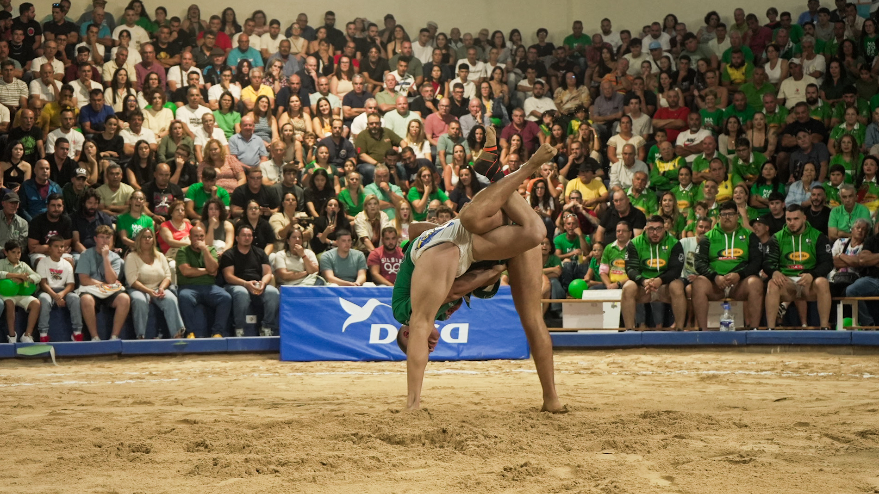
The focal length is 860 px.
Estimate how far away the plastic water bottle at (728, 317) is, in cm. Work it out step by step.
Edges: (727, 300), (727, 331)
Real span ≈ 37.3 cm
Span in the image = 331 - 300 = 31 px
Distance = focal length × real span / span in the image = 860 × 37.3 / 31 = 1034.8 cm
